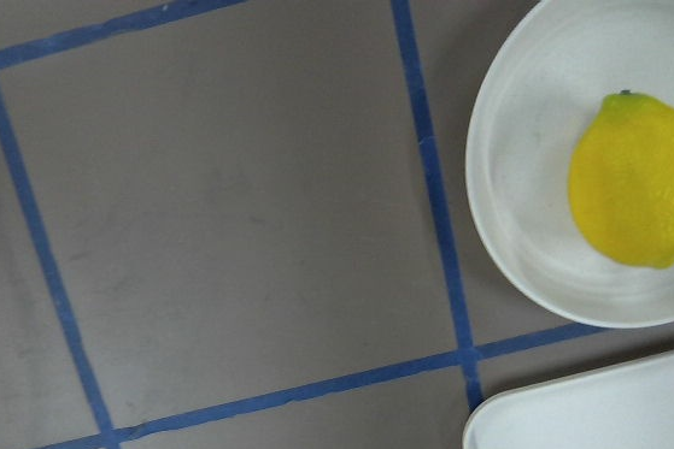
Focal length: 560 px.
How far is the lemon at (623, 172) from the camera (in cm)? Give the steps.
True span ≈ 8.8 cm
Edges: (623, 92), (623, 263)
Apparent span = 263 - 92 = 171 px
Distance = focal length * true span / apparent span = 560 * 8.8 / 171 = 28.8 cm
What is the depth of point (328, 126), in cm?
32.2
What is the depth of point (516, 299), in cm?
34.4
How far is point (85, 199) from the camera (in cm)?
33.2
